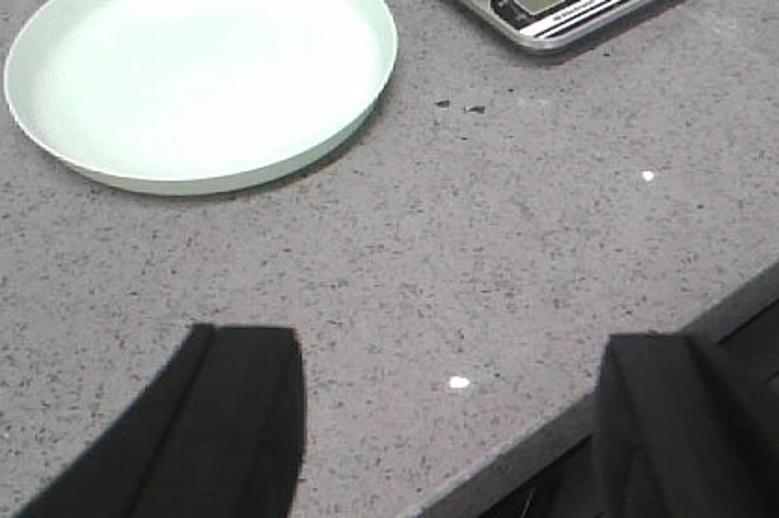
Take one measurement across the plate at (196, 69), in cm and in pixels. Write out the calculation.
Physical size: about 17.9 cm
Opposite edges: (4, 86), (396, 51)
Size in the image = sqrt((396 - 4)^2 + (86 - 51)^2) = 394 px
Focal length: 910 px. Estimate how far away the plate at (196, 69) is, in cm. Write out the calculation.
Depth = focal length * physical size / size in the image = 910 * 17.9 / 394 = 41.3 cm
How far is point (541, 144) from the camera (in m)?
0.43
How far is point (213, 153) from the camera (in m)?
0.41
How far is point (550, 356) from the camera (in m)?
0.35
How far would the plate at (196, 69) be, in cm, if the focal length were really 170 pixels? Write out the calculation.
Depth = focal length * physical size / size in the image = 170 * 17.9 / 394 = 7.7 cm
